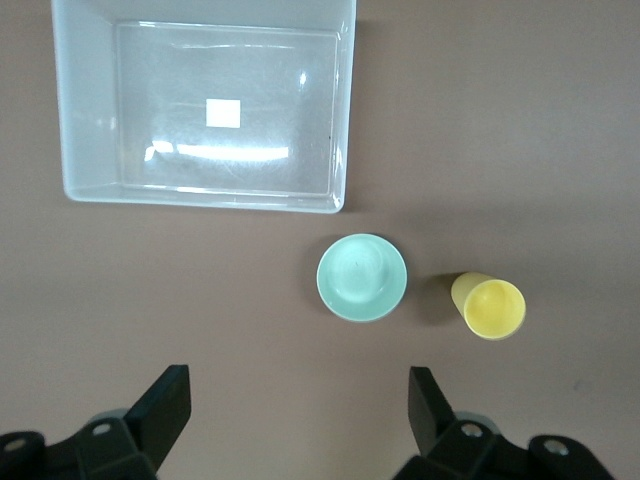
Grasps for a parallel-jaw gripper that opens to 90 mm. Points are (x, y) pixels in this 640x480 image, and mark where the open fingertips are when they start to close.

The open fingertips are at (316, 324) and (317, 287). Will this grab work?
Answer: No

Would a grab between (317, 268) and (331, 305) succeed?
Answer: No

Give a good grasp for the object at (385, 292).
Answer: [[358, 290], [396, 317]]

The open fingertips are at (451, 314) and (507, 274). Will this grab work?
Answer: Yes

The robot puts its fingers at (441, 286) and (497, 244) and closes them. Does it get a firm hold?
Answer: No

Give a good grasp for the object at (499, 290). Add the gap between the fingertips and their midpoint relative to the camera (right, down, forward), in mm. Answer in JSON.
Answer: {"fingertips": [[457, 322], [501, 272]], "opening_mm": 90, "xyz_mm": [214, 73, 529]}

